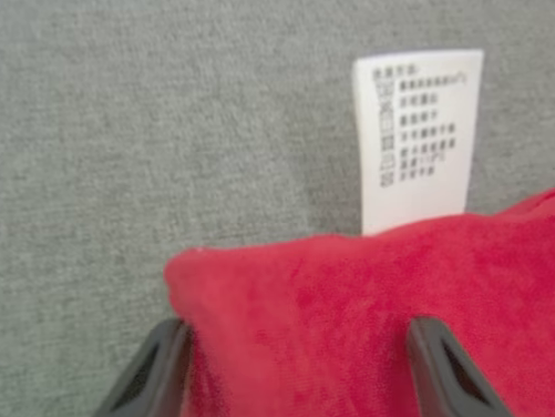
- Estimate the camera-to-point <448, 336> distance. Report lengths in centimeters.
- 9.5 centimeters or so.
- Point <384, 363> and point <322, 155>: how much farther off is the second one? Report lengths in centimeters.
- The gap is 3.1 centimeters.
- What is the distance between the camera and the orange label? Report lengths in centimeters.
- This photo doesn't show any orange label.
